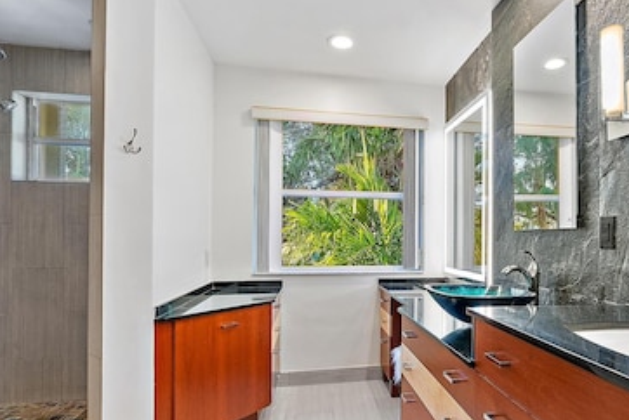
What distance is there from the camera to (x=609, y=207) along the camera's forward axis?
145 cm

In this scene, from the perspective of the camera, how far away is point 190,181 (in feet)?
9.76

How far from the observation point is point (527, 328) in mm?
1004

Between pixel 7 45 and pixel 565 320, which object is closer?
pixel 565 320

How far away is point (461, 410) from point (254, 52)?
2889 millimetres

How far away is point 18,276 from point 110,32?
1.89 metres

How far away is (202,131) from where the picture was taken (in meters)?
3.31

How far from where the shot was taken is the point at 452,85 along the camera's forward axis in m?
3.53

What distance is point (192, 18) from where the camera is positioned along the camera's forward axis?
2.94 metres

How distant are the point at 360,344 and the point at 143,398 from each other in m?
1.79

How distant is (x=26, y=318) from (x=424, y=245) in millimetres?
2893

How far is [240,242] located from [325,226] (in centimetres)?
71

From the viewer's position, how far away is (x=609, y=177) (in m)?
1.46

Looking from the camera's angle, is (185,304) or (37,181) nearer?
(185,304)

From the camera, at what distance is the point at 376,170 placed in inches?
149

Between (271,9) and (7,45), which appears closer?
(271,9)

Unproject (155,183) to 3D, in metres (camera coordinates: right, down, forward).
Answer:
(-0.76, -0.12, 2.34)

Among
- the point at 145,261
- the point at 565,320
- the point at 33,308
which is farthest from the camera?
the point at 33,308

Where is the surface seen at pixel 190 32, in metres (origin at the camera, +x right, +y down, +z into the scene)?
(-0.73, -1.10, 2.96)

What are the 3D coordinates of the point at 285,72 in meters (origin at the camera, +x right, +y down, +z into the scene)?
(-0.19, -1.10, 3.68)

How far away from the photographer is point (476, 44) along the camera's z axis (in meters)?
2.93

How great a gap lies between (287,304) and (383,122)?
1703mm

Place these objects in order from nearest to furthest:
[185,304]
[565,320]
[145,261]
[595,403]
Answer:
1. [595,403]
2. [565,320]
3. [145,261]
4. [185,304]
